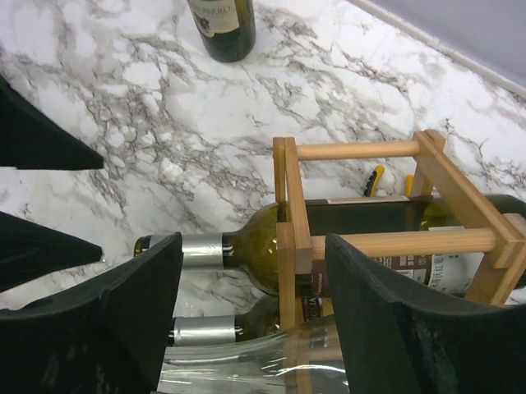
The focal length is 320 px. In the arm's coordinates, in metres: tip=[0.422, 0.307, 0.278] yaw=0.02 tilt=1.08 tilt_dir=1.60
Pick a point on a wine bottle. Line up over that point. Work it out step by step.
Wine bottle: at (225, 24)
Going straight down, the gripper lands at: (262, 250)
Error right in the picture ≈ -0.043 m
Error up in the picture ≈ 0.259 m
Picture right, in the arm's axes = (cos(yaw), sin(yaw)) = (cos(0.02), sin(0.02)) = (1.000, 0.020)
Picture up, in the arm's axes = (-sin(yaw), cos(yaw)) = (-0.020, 1.000)
Move = error right × picture right + error up × picture up = -0.043 × (1.000, 0.020) + 0.259 × (-0.020, 1.000) = (-0.048, 0.258) m
Goal = tip + move = (0.422, 0.307) + (-0.048, 0.258) = (0.374, 0.565) m
Distance to move = √((-0.048)² + 0.258²) = 0.262 m
Lined up to begin with (within 0.02 m)? 0.262 ≥ 0.02, so no
